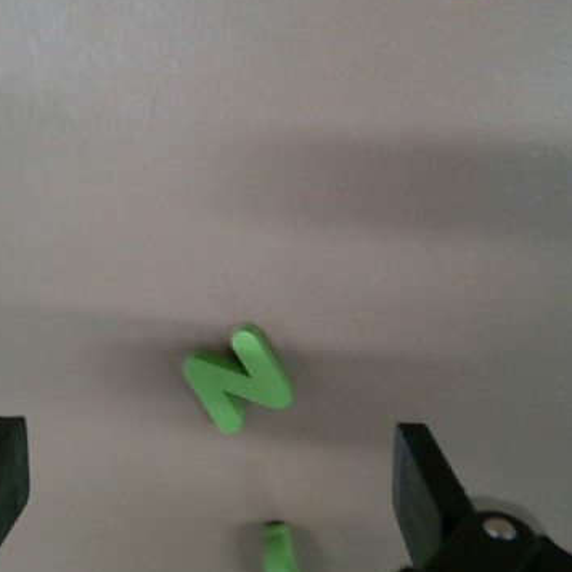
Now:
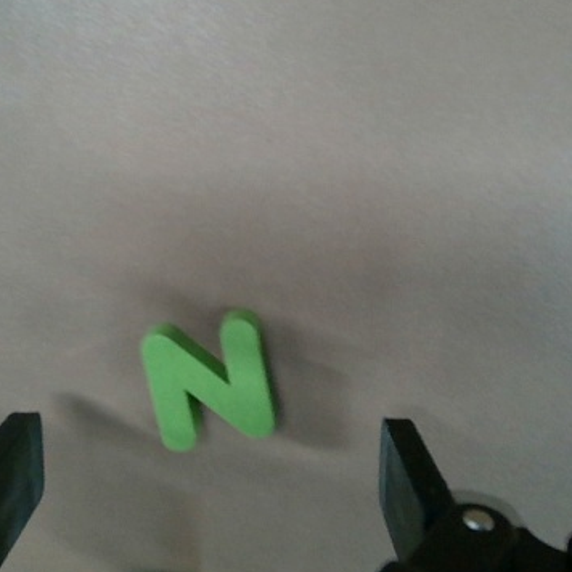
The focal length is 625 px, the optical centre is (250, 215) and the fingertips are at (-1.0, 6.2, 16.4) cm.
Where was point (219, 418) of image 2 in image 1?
[254, 402]
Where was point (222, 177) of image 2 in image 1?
[196, 240]
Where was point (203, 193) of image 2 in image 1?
[187, 255]
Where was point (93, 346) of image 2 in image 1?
[149, 377]
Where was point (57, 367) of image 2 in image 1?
[131, 401]
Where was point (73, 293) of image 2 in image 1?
[125, 348]
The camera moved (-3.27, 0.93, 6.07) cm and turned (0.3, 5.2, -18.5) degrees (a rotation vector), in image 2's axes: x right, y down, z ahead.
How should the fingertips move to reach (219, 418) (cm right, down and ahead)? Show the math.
Same point in image 1: (254, 402)
Lens distortion: small
Without the rotation = (254, 402) rotated by (-0.3, -5.2, 18.5) degrees = (137, 389)
Disparity in x = 137 - 219 = -82 px
Pixels from centre = 137 - 250 = -113 px
Depth = (focal length · move right - pixels from centre · move ahead) / disparity = (625 · (-3.27) - (-113) · 6.07) / (-82) = (-2043.75 - (-685.91)) / (-82) = -1357.84 / (-82) = 16.6 cm
Right of the camera = (x - centre x) · depth / focal length = (219 - 250) · 16.6 / 625 = -0.8 cm
Down from the camera = (y - centre y) · depth / focal length = (418 - 215) · 16.6 / 625 = 5.4 cm
From the fingertips = (right, down, depth) - fingertips = (-0.8, 5.4, 16.6) - (-1.0, 6.2, 16.4) = (0.2, -0.8, 0.2) cm
Between the fingers? yes
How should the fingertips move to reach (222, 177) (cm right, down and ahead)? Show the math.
Same point in image 1: (196, 240)
Lens distortion: small
Without the rotation = (196, 240) rotated by (-0.3, -5.2, 18.5) degrees = (133, 216)
Disparity in x = 133 - 222 = -89 px
Pixels from centre = 133 - 250 = -117 px
Depth = (focal length · move right - pixels from centre · move ahead) / disparity = (625 · (-3.27) - (-117) · 6.07) / (-89) = (-2043.75 - (-710.19)) / (-89) = -1333.56 / (-89) = 15.0 cm
Right of the camera = (x - centre x) · depth / focal length = (222 - 250) · 15.0 / 625 = -0.7 cm
Down from the camera = (y - centre y) · depth / focal length = (177 - 215) · 15.0 / 625 = -0.9 cm
From the fingertips = (right, down, depth) - fingertips = (-0.7, -0.9, 15.0) - (-1.0, 6.2, 16.4) = (0.3, -7.1, -1.4) cm
Between the fingers? no
